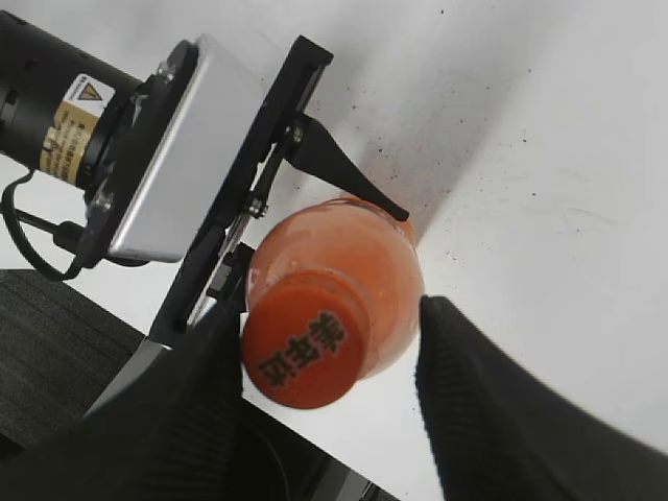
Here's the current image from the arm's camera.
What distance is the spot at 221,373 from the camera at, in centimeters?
10 cm.
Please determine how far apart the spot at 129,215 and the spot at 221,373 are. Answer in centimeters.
7 cm.
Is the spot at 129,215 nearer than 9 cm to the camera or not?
No.
